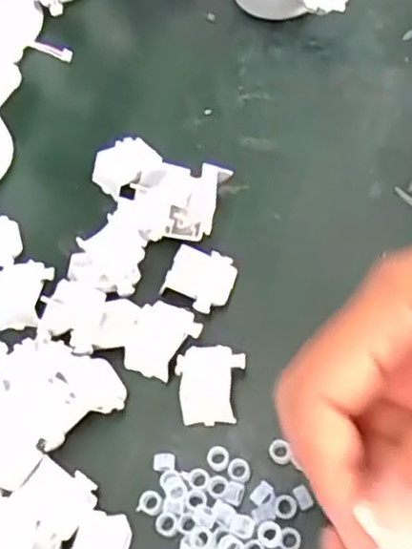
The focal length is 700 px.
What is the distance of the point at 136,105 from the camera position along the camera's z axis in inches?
15.79

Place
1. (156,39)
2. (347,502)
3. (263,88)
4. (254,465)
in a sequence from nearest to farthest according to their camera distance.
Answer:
(347,502)
(254,465)
(263,88)
(156,39)

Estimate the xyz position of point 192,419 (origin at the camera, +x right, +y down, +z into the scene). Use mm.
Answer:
(-6, 61, 300)

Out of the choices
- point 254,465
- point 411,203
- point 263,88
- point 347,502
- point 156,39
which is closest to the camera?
point 347,502

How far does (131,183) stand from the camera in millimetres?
363

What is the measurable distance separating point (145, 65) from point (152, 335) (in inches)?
7.27

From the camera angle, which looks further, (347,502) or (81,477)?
(81,477)

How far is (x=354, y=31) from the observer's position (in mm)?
404

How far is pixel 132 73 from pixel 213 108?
61 mm

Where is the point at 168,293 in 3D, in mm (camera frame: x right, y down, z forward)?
(-17, 9, 329)

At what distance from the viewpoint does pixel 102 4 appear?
456mm

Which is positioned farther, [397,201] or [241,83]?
[241,83]

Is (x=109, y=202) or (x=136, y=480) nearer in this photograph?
(x=136, y=480)

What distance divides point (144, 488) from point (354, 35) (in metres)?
0.276

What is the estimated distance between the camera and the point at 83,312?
13.02 inches

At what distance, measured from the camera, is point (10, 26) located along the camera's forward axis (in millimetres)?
406

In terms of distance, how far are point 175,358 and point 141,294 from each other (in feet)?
0.131

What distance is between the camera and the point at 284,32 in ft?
1.350

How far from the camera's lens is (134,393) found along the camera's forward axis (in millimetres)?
311

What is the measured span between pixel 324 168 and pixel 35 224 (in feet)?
0.498

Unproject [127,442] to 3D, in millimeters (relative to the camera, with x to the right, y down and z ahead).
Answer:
(-33, 71, 299)

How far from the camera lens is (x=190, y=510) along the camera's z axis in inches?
11.01

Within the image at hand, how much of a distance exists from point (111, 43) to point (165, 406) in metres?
0.247
